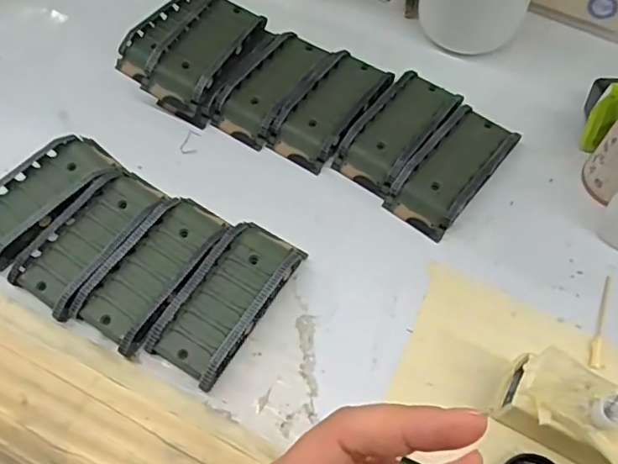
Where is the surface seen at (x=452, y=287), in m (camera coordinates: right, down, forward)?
(0.085, 0.033, 0.334)

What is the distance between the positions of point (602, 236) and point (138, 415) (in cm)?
29.0

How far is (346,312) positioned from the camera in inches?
12.84

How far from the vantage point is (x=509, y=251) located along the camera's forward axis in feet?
1.140

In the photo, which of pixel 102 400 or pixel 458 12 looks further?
pixel 458 12

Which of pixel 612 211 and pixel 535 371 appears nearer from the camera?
pixel 535 371

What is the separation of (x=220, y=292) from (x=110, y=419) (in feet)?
0.283

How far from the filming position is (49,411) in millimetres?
293

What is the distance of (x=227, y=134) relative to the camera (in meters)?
0.393

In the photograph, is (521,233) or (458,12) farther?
(458,12)

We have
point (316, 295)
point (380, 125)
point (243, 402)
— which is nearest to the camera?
point (243, 402)

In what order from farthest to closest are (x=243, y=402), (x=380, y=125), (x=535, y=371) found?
(x=380, y=125) > (x=243, y=402) > (x=535, y=371)

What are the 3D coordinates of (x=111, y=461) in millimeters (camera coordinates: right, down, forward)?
(-99, 114, 281)

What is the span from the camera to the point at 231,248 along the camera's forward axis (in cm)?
33.0

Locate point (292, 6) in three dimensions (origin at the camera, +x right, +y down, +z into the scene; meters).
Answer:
(-0.013, -0.185, 0.464)

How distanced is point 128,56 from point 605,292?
14.14 inches

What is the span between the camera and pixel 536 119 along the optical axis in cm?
39.1

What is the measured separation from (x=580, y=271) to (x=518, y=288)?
0.040 m

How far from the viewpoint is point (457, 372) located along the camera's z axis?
12.10 inches

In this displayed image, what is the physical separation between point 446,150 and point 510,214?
58 millimetres

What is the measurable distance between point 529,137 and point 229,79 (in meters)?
0.209

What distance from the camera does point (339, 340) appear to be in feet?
1.044

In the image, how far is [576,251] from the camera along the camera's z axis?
34.7 cm
